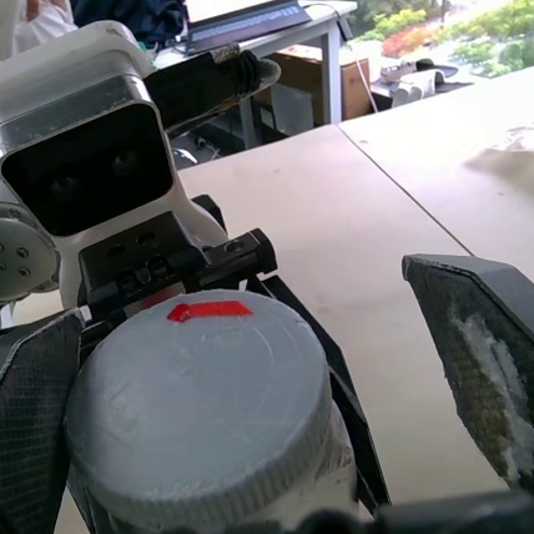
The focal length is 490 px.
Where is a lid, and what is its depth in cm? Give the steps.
Pixel: (199, 411)
Edge pixels: (68, 420), (329, 399)
Span in pixels = √((329 - 68)² + (420 - 399)²) = 262 px
Real span ≈ 4.4 cm
Depth = focal length · real span / span in pixels = 490 · 4.4 / 262 = 8.2 cm
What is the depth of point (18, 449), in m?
0.07
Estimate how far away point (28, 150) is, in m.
0.11
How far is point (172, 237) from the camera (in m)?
0.15
